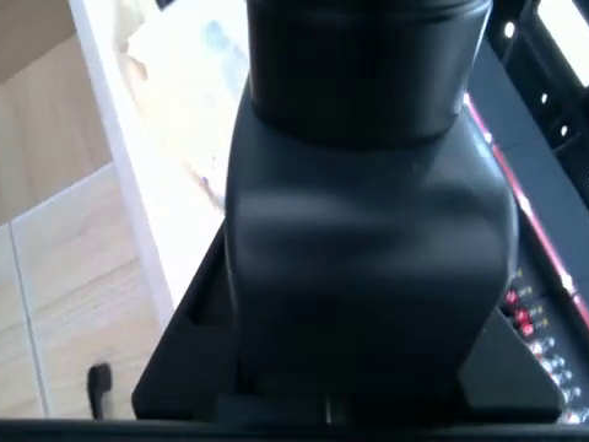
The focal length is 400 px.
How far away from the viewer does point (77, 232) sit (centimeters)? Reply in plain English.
Point (77, 232) lies at roughly 35.9 centimeters from the camera.

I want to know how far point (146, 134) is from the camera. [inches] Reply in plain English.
Point (146, 134) sits 15.7 inches from the camera.

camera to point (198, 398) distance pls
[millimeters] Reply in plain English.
Point (198, 398) lies at roughly 69 millimeters from the camera.

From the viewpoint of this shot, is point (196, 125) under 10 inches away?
no

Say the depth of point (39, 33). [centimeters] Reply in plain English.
The range from the camera to point (39, 33) is 104.6 centimeters.

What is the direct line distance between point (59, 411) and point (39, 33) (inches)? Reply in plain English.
From point (59, 411) to point (39, 33) it is 42.0 inches.

